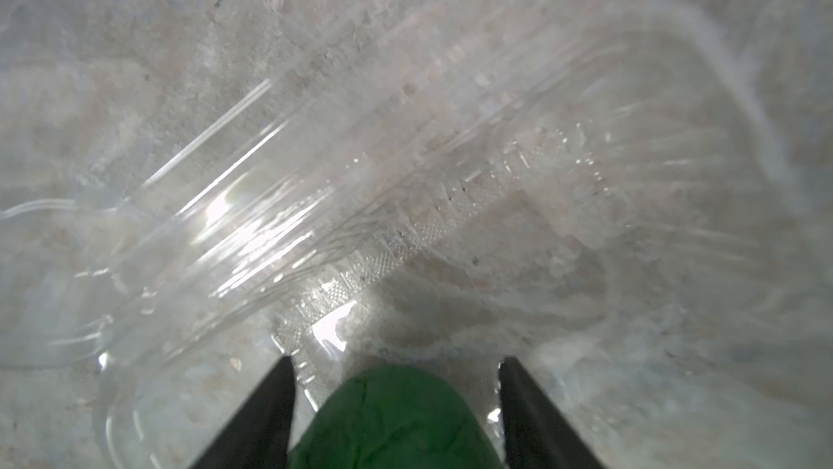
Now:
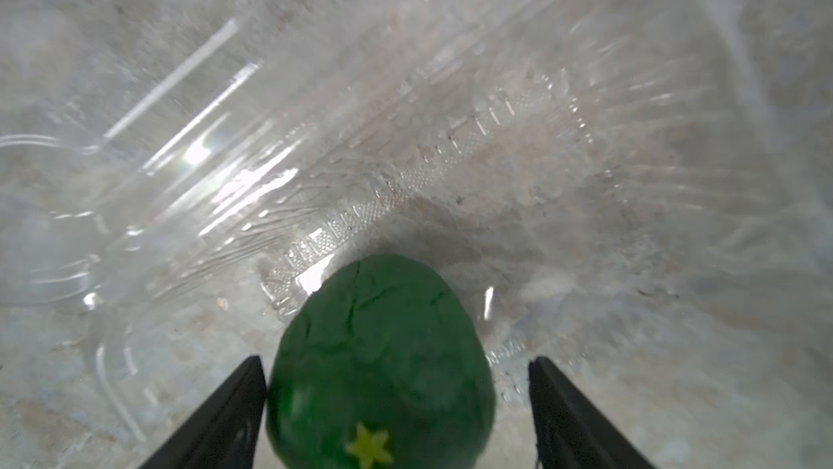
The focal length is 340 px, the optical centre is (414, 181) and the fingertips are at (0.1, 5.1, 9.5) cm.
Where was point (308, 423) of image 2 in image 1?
out of view
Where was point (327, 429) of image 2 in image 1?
out of view
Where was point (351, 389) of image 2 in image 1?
out of view
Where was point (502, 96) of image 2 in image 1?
[516, 149]
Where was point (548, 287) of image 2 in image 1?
[571, 352]
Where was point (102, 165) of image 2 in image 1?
[124, 224]
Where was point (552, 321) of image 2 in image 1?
[577, 388]
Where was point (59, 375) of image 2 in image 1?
[72, 435]
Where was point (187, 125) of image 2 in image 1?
[207, 187]
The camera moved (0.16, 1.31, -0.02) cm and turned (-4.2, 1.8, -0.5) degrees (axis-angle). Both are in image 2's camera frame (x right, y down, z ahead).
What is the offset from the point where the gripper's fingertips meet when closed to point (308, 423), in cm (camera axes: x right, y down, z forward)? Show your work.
Same point in image 1: out of view, so can't triangulate
Depth ≈ 8.0 cm
Right of the camera ≈ -2.5 cm
Down from the camera ≈ 5.3 cm
Offset = (right, down, depth) - fingertips = (-2.5, 5.3, 8.0) - (0.1, 5.1, 9.5) = (-2.6, 0.2, -1.5) cm
Is that point where the fingertips would close? maybe
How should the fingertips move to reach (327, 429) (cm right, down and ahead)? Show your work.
Same point in image 1: out of view, so can't triangulate
Depth ≈ 7.8 cm
Right of the camera ≈ -2.0 cm
Down from the camera ≈ 5.3 cm
Offset = (right, down, depth) - fingertips = (-2.0, 5.3, 7.8) - (0.1, 5.1, 9.5) = (-2.1, 0.2, -1.7) cm
Is that point where the fingertips would close? maybe
